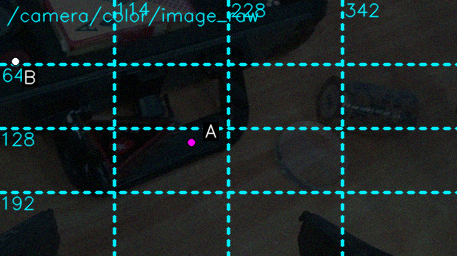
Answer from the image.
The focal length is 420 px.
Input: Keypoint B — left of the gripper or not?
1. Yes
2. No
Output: 1. Yes
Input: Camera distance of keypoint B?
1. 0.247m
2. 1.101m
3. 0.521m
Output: 1. 0.247m
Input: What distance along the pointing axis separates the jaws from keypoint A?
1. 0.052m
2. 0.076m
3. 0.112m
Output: 3. 0.112m
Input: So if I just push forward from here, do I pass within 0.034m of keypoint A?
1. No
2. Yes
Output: 1. No
